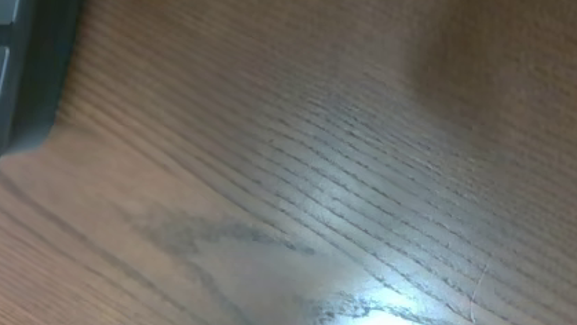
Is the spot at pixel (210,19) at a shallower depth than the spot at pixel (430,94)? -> No
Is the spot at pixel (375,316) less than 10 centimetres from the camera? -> No
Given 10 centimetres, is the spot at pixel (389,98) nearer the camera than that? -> No
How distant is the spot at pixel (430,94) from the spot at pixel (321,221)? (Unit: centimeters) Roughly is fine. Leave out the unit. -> 8
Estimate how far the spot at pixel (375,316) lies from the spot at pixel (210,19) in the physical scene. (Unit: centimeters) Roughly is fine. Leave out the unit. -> 17
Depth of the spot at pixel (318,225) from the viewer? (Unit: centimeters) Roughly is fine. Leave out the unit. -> 22
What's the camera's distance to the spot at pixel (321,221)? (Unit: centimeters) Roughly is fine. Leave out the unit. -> 22
